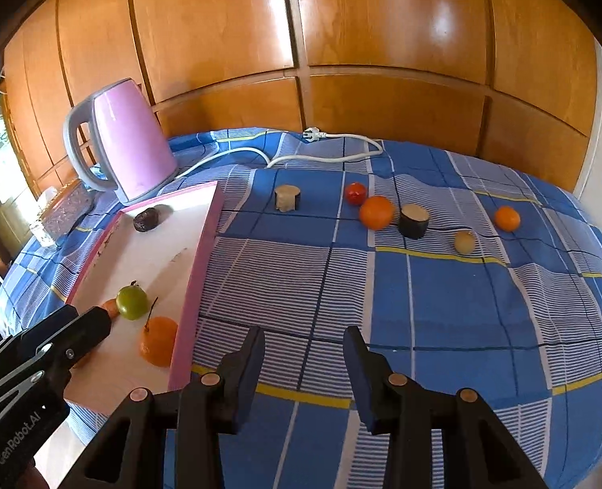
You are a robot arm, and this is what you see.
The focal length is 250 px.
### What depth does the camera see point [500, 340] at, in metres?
0.143

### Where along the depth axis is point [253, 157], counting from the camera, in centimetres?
44.7

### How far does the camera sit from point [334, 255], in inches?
9.5

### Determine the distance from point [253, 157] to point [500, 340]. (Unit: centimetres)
46.8

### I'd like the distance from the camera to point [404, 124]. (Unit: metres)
0.427

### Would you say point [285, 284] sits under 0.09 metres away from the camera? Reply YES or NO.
NO

